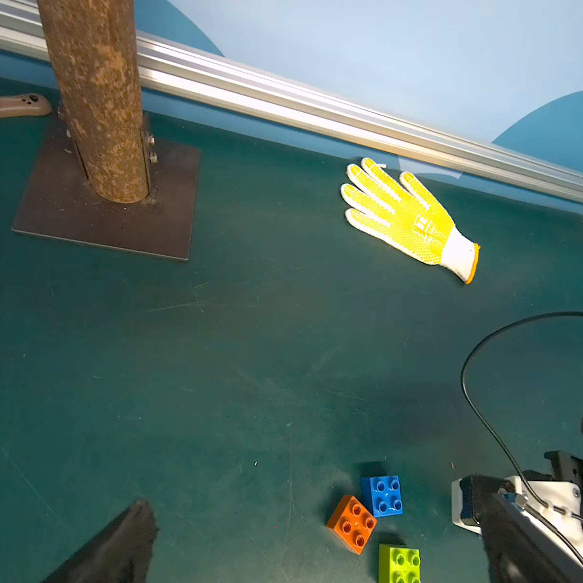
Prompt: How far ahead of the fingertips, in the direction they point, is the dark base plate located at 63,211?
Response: Approximately 0.247 m.

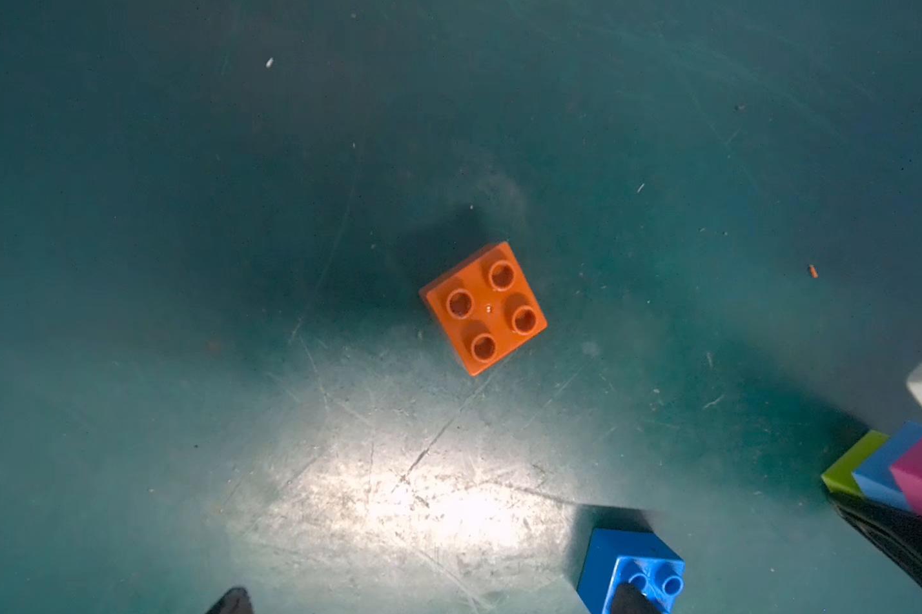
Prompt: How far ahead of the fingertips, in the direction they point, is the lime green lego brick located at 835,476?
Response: Approximately 0.086 m.

